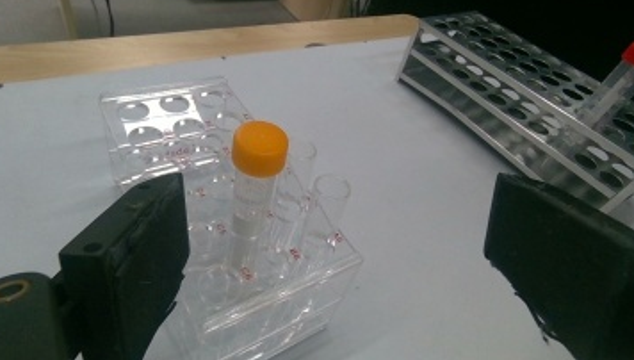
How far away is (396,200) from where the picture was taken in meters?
0.314

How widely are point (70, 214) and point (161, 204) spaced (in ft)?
0.661

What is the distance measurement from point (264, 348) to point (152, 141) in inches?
4.82

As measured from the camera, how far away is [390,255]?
273 millimetres

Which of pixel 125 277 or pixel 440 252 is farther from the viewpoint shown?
pixel 440 252

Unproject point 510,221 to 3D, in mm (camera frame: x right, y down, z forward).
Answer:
(46, 10, 93)

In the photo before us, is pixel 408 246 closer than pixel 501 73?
Yes

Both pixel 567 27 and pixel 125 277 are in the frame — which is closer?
pixel 125 277

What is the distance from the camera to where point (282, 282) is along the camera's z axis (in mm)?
161

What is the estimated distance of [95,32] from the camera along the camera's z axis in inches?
62.05

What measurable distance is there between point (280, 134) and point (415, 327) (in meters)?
0.160

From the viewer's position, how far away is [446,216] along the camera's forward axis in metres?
0.314

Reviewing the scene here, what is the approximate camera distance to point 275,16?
213.3 cm

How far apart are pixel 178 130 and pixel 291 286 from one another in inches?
4.31

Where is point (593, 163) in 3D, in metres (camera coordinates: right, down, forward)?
(0.232, -0.014, 0.335)

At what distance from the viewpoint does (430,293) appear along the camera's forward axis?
0.259 metres

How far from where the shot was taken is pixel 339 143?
1.148 ft
